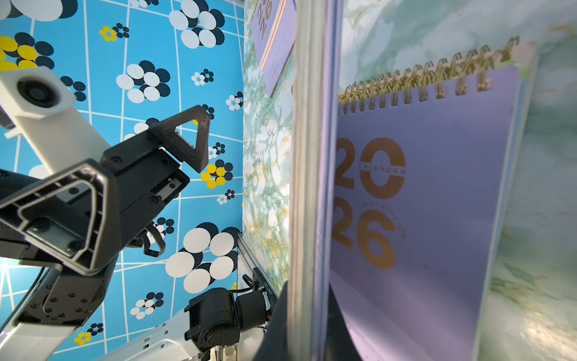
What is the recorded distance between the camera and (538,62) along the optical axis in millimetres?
104

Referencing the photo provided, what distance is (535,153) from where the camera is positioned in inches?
4.16

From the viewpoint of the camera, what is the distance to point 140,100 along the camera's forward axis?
534 mm

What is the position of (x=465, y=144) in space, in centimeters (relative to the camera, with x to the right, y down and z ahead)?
(6.9, -1.2, 8.4)

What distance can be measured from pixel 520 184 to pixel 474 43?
0.085m

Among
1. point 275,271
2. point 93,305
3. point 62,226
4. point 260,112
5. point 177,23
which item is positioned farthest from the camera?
point 177,23

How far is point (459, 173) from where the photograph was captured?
8.7 centimetres

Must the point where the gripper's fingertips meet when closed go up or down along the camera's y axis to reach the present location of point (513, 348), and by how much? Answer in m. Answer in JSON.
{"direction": "down", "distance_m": 0.040}

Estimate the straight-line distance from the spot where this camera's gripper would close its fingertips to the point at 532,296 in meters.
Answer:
0.125

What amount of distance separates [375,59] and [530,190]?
14.9cm

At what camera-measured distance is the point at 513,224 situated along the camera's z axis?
4.47 inches

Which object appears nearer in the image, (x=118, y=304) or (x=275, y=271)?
(x=275, y=271)

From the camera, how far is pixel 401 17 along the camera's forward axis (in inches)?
6.71

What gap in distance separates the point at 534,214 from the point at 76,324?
0.428m

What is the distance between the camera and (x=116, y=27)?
1.629 ft

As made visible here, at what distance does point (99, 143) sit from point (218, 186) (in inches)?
18.24

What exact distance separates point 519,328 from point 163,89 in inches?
28.89

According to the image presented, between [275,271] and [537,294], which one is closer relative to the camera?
[537,294]

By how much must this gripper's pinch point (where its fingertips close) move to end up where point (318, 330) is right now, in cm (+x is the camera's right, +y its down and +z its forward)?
(0.5, -0.9, -3.7)

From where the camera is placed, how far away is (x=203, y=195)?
2.066ft

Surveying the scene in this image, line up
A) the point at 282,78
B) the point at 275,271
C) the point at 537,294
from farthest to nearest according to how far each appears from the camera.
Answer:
the point at 275,271
the point at 282,78
the point at 537,294

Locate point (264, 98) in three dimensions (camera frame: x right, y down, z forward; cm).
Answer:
(-7.7, -16.3, 45.1)

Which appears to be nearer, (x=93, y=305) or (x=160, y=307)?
(x=93, y=305)

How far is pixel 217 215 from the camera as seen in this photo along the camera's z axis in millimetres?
655

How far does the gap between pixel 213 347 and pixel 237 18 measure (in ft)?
2.585

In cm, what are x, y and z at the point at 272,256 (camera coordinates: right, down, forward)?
(-5.5, 15.4, 41.6)

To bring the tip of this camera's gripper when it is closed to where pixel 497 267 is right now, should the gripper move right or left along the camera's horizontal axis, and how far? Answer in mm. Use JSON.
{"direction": "right", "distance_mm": 117}
